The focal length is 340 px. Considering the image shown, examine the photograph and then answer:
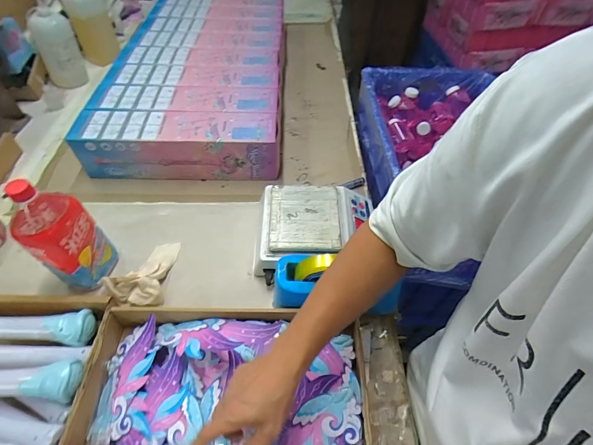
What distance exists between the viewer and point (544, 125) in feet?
0.65

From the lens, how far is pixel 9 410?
44.2 cm

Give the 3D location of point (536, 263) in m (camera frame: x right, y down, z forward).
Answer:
(0.151, 0.026, 0.212)

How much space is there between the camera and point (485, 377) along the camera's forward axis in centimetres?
29.2

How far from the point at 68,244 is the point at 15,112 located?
571 mm

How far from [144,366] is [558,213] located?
50.9 cm

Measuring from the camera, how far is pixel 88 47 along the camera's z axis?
0.98 m

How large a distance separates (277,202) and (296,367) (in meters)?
0.32

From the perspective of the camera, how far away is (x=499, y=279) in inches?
10.30

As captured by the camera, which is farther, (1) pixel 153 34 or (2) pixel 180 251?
(1) pixel 153 34

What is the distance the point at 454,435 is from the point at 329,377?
0.19m

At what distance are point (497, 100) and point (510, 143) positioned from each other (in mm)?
34

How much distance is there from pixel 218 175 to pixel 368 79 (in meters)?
0.47

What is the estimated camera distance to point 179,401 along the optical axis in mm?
460

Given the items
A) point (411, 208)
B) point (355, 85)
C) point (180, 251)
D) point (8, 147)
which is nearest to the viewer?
point (411, 208)

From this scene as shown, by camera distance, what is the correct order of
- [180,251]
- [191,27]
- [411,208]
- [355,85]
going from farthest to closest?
[355,85], [191,27], [180,251], [411,208]

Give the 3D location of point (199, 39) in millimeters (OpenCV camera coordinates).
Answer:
(-266, -504, 925)

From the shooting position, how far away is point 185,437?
0.44m

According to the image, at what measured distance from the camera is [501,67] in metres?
1.62

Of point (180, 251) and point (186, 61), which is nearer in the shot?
point (180, 251)

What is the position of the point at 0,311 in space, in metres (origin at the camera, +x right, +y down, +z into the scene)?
(-0.457, 0.138, 0.519)

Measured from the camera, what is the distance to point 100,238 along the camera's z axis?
1.869 ft

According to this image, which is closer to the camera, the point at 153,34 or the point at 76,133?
the point at 76,133
